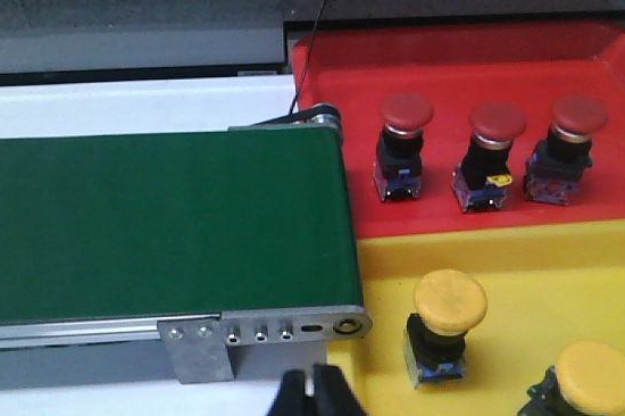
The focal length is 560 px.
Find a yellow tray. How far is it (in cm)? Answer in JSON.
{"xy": [567, 283], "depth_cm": 39.0}
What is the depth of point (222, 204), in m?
0.345
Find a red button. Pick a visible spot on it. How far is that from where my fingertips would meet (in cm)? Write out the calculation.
Where the fingertips would meet: pixel (322, 413), depth ≈ 11.7 cm
Red button: pixel (408, 113), depth ≈ 38.8 cm
Forward = object depth − fingertip depth = 38.8 − 11.7 = 27.1 cm
Right of the fingertips ≈ 6.7 cm
Down from the fingertips ≈ -13.3 cm
Straight-line distance = √(forward² + right² + down²) = √(27.1² + 6.7² + (-13.3)²) = 30.9 cm
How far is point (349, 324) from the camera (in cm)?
30.3
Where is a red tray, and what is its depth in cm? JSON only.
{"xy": [527, 65], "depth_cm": 55.5}
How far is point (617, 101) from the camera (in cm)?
51.7
